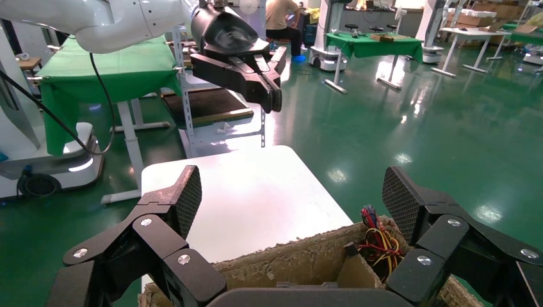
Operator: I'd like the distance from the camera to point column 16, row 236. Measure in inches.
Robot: approximately 57.3 inches
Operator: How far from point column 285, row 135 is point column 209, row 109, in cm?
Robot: approximately 77.6 centimeters
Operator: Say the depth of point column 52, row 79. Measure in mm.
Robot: approximately 1245 millimeters
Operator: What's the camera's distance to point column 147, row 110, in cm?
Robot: approximately 275.0 centimeters
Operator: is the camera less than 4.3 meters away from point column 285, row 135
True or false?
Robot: true
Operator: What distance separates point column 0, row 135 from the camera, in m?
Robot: approximately 1.525 meters
